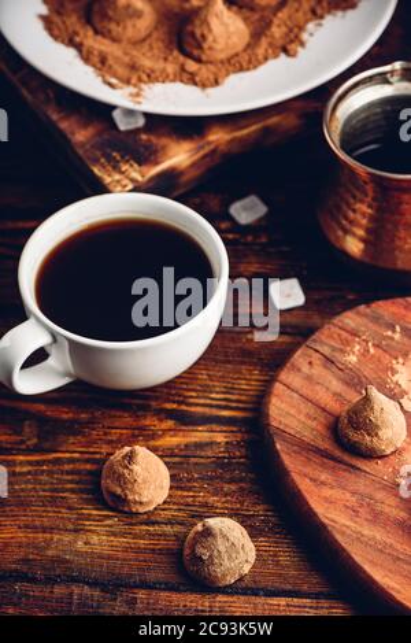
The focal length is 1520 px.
Do you think the truffle on wooden board located at (x=218, y=551) or the sugar cube located at (x=248, y=210) is closer to the camera?
Options: the sugar cube | the truffle on wooden board
Answer: the truffle on wooden board
For a two-finger grasp, how wide is the truffle on wooden board located at (x=218, y=551)?
Answer: 28 millimetres
Please estimate the real-world length of the sugar cube located at (x=248, y=210), taking its longest visible dimension.
Answer: 17 millimetres
Measure the black coffee in cup for me, longest side.
Options: 73 millimetres | 43 millimetres
Answer: 73 millimetres
